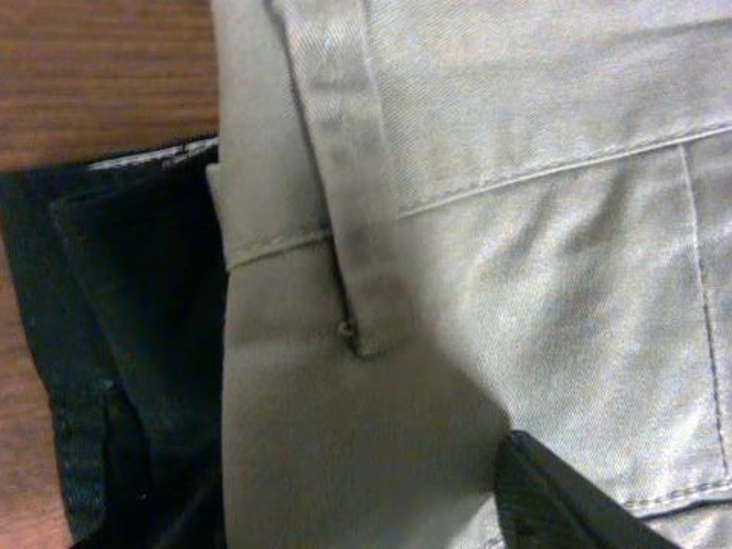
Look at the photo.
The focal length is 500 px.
Is a black garment visible? Write 1 for yes and 0 for no.
Answer: 1
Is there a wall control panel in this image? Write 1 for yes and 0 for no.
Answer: 0
Point to any shorts.
Answer: (548, 229)
